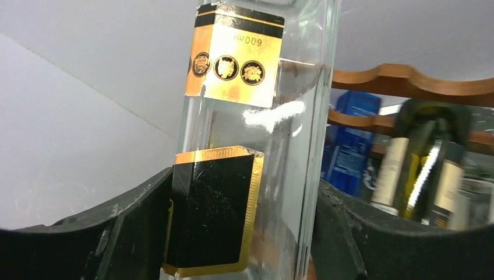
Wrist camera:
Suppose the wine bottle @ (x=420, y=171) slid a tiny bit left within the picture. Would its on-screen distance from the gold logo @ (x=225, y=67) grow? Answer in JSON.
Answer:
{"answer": "no"}
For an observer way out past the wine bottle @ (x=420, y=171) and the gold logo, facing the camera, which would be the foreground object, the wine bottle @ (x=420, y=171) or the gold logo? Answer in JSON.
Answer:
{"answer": "the wine bottle"}
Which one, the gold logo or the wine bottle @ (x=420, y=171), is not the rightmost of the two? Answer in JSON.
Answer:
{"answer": "the gold logo"}
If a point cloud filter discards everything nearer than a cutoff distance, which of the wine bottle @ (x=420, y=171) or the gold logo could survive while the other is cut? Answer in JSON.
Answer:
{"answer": "the wine bottle"}
